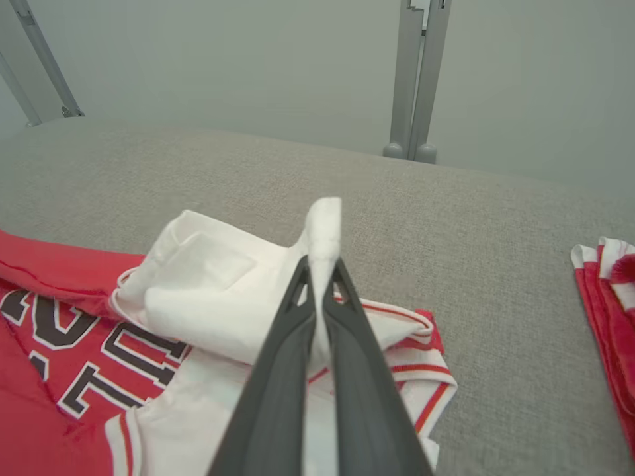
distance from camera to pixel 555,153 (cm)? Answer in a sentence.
Pixel 555,153 appears at a camera distance of 51.2 cm.
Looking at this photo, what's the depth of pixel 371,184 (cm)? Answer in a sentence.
In camera coordinates, pixel 371,184 has a depth of 29.4 cm.
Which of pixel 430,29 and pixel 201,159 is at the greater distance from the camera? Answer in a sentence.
In terms of distance to the camera, between pixel 430,29 and pixel 201,159 the larger belongs to pixel 430,29.
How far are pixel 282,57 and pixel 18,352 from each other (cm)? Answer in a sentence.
A string stretched from pixel 282,57 to pixel 18,352 would measure 53.7 cm.
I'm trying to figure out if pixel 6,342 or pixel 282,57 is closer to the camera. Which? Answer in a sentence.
The nearer to the camera, of pixel 6,342 and pixel 282,57, is pixel 6,342.
